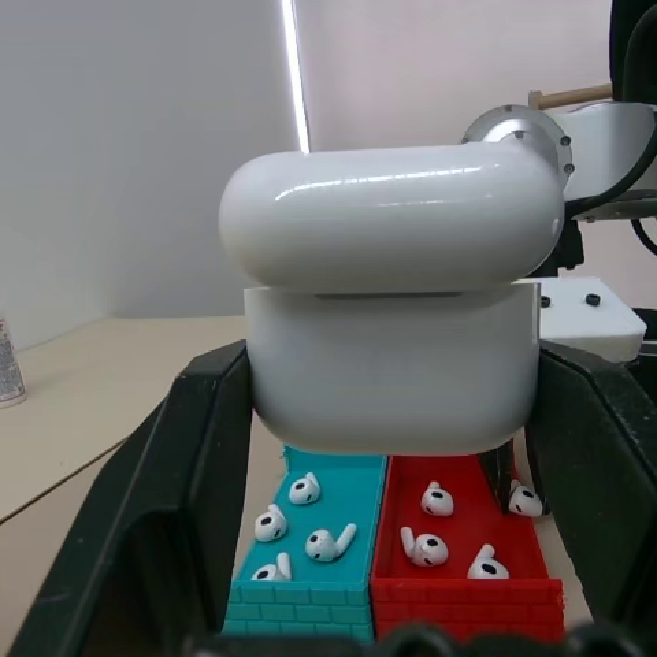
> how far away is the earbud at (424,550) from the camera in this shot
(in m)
The earbud at (424,550) sits about 0.260 m away.
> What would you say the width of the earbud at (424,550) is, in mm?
It's about 15 mm across.
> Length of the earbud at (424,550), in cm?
Around 2.3 cm long.
